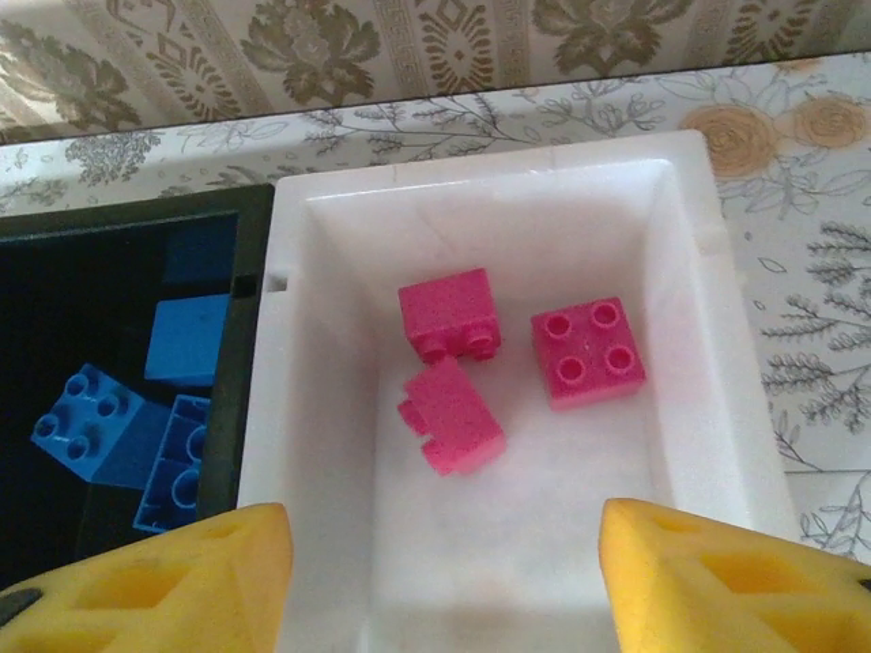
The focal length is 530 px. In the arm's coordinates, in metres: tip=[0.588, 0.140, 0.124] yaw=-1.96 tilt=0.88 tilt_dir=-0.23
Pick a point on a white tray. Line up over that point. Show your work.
White tray: at (418, 561)
Spot straight below the gripper: (497, 546)
Gap right in the picture ≈ -0.027 m
Gap up in the picture ≈ -0.005 m
Picture right, in the arm's axes = (cos(yaw), sin(yaw)) = (cos(-1.96), sin(-1.96)) = (-0.379, -0.925)
Picture up, in the arm's axes = (-sin(yaw), cos(yaw)) = (0.925, -0.379)
Move = gap right × picture right + gap up × picture up = -0.027 × (-0.379, -0.925) + (-0.005) × (0.925, -0.379) = (0.006, 0.027) m
New position = tip + move = (0.588, 0.140) + (0.006, 0.027) = (0.594, 0.167) m
Distance to move = √(0.006² + 0.027²) = 0.028 m
Lined up before the move (within 0.02 m)? 0.028 ≥ 0.02, so no
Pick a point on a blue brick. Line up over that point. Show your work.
Blue brick: at (188, 325)
Spot straight below the gripper: (497, 546)
Gap right in the picture ≈ -0.108 m
Gap up in the picture ≈ 0.077 m
Picture right, in the arm's axes = (cos(yaw), sin(yaw)) = (cos(-1.96), sin(-1.96)) = (-0.379, -0.925)
Picture up, in the arm's axes = (-sin(yaw), cos(yaw)) = (0.925, -0.379)
Move = gap right × picture right + gap up × picture up = -0.108 × (-0.379, -0.925) + 0.077 × (0.925, -0.379) = (0.112, 0.071) m
New position = tip + move = (0.588, 0.140) + (0.112, 0.071) = (0.700, 0.211) m
Distance to move = √(0.112² + 0.071²) = 0.133 m
Lined up before the move (within 0.02 m)? 0.133 ≥ 0.02, so no
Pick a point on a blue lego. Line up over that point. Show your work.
Blue lego: at (101, 429)
Spot straight below the gripper: (497, 546)
Gap right in the picture ≈ -0.130 m
Gap up in the picture ≈ 0.037 m
Picture right, in the arm's axes = (cos(yaw), sin(yaw)) = (cos(-1.96), sin(-1.96)) = (-0.379, -0.925)
Picture up, in the arm's axes = (-sin(yaw), cos(yaw)) = (0.925, -0.379)
Move = gap right × picture right + gap up × picture up = -0.130 × (-0.379, -0.925) + 0.037 × (0.925, -0.379) = (0.083, 0.106) m
New position = tip + move = (0.588, 0.140) + (0.083, 0.106) = (0.671, 0.246) m
Distance to move = √(0.083² + 0.106²) = 0.135 m
Lined up before the move (within 0.02 m)? 0.135 ≥ 0.02, so no
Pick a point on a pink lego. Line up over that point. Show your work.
Pink lego: at (585, 343)
Spot straight below the gripper: (497, 546)
Gap right in the picture ≈ 0.035 m
Gap up in the picture ≈ 0.062 m
Picture right, in the arm's axes = (cos(yaw), sin(yaw)) = (cos(-1.96), sin(-1.96)) = (-0.379, -0.925)
Picture up, in the arm's axes = (-sin(yaw), cos(yaw)) = (0.925, -0.379)
Move = gap right × picture right + gap up × picture up = 0.035 × (-0.379, -0.925) + 0.062 × (0.925, -0.379) = (0.044, -0.056) m
New position = tip + move = (0.588, 0.140) + (0.044, -0.056) = (0.632, 0.084) m
Distance to move = √(0.044² + (-0.056)²) = 0.071 m
Lined up before the move (within 0.02 m)? 0.071 ≥ 0.02, so no
